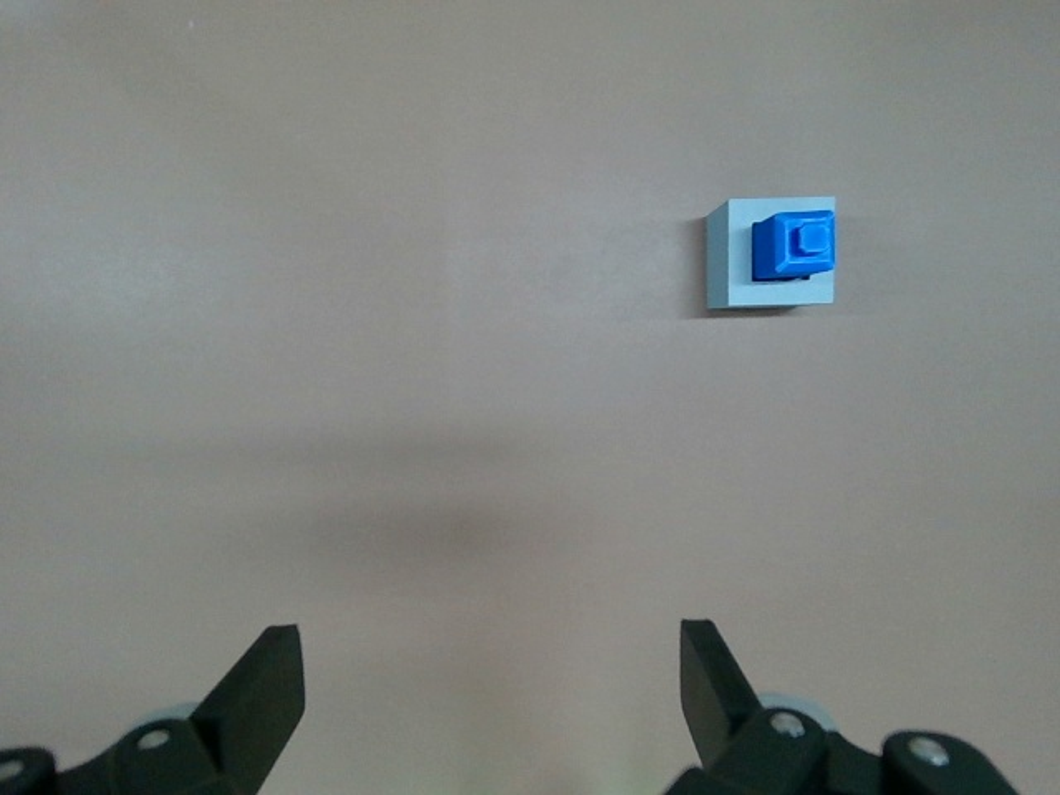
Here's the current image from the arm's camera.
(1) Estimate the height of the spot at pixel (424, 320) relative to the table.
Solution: The spot at pixel (424, 320) is 0.0 cm above the table.
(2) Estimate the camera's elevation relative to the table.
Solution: The camera is 63.7 cm above the table.
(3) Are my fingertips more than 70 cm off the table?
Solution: no
